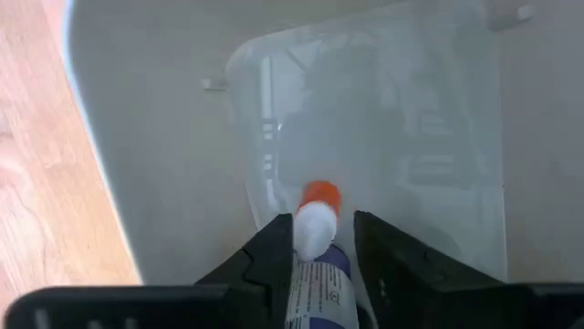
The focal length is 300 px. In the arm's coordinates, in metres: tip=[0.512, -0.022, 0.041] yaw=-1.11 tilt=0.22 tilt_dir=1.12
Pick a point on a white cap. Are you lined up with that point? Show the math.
White cap: at (310, 229)
Where the gripper would land: (321, 219)
Gap right in the picture ≈ -0.002 m
Gap up in the picture ≈ 0.002 m
Picture right, in the arm's axes = (cos(yaw), sin(yaw)) = (cos(-1.11), sin(-1.11)) = (0.445, -0.896)
Picture up, in the arm's axes = (-sin(yaw), cos(yaw)) = (0.896, 0.445)
Move = gap right * picture right + gap up * picture up = -0.002 * (0.445, -0.896) + 0.002 * (0.896, 0.445) = (0.001, 0.003) m
Goal = tip + move = (0.512, -0.022) + (0.001, 0.003) = (0.513, -0.019) m
Length of the move = sqrt(0.001^2 + 0.003^2) = 0.003 m
Lined up (within 0.02 m)? 0.003 < 0.02, so yes
